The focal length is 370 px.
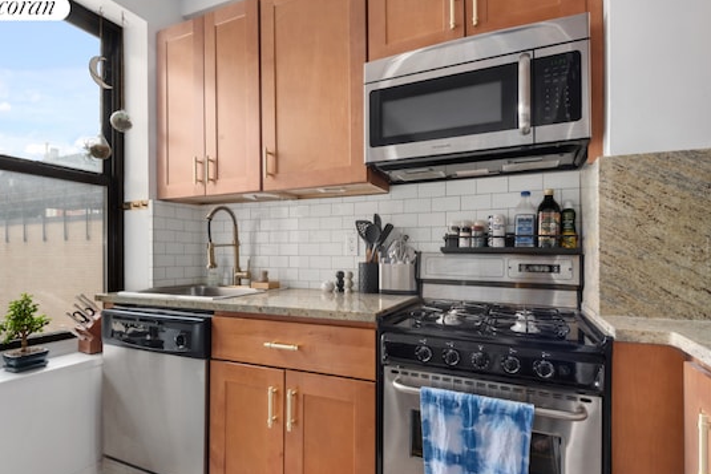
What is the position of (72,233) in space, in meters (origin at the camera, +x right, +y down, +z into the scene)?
(-1.58, -0.02, 2.05)

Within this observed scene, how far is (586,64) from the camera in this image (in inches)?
52.3

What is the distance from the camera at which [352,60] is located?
67.4 inches

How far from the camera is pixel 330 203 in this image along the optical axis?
2132 millimetres

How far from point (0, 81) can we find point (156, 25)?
2.80 ft

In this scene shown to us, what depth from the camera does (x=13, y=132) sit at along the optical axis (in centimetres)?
185

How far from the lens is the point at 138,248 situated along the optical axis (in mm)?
2215

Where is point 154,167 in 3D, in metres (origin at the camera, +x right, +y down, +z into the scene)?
(-1.20, -0.41, 2.22)

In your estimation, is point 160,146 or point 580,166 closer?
point 580,166

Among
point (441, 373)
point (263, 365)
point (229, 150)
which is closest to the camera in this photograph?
point (441, 373)

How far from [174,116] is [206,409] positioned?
162 centimetres

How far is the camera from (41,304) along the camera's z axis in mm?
1896

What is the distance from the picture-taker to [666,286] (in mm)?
1226

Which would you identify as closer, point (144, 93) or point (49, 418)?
point (49, 418)

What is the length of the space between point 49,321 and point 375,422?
67.6 inches

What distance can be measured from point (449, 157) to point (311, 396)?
1099mm

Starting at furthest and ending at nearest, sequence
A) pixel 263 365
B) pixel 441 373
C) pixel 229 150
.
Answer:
1. pixel 229 150
2. pixel 263 365
3. pixel 441 373

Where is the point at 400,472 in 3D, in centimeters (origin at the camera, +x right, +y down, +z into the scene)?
(15, 79, 121)

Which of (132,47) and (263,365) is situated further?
(132,47)

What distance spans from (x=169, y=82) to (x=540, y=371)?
2.36 metres

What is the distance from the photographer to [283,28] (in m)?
1.87

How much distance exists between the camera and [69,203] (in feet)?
6.73

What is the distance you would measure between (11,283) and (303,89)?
5.66ft
